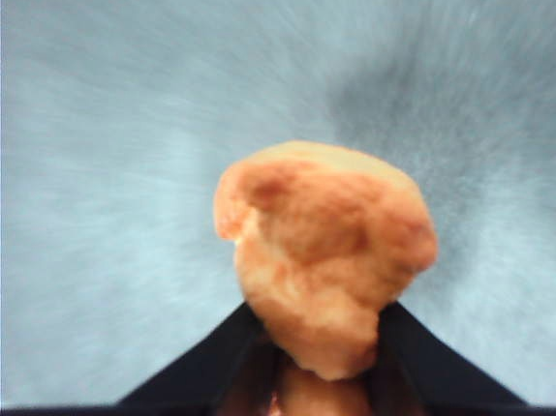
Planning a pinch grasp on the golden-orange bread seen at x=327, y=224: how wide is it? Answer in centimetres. 4.0
